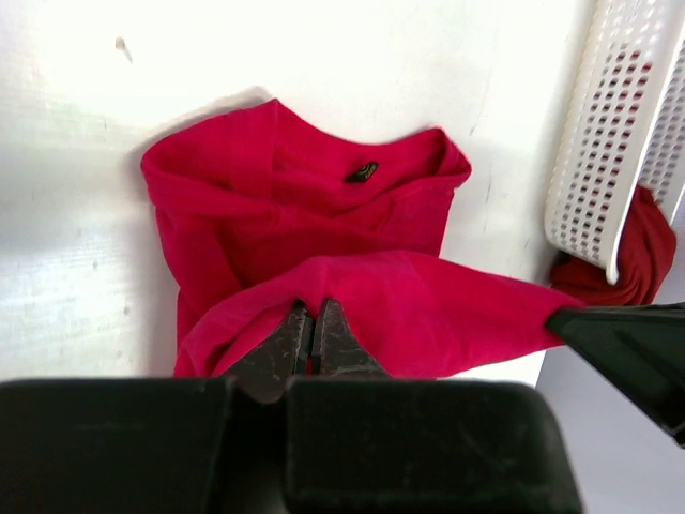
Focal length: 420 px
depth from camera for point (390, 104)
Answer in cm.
27.5 cm
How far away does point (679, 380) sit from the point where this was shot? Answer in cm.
21.9 cm
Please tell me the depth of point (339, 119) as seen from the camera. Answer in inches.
9.9 in
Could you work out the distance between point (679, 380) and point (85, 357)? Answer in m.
0.300 m
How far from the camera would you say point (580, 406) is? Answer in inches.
26.6 in
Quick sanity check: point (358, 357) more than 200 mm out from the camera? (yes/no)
No
